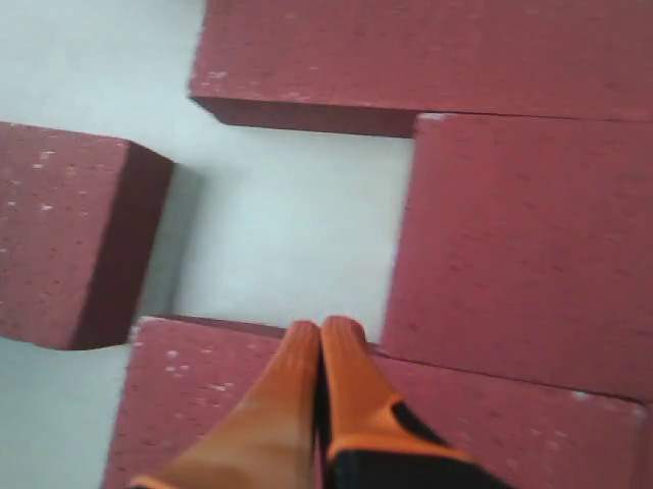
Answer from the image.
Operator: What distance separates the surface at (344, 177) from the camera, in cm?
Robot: ~29.6 cm.
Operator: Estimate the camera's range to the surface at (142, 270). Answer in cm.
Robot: ~31.3 cm.
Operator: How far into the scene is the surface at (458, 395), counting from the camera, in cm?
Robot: ~22.1 cm.
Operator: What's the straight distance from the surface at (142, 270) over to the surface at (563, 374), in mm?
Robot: ~238 mm.
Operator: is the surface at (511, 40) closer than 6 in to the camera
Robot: No.
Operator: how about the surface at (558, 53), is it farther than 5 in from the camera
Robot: Yes.
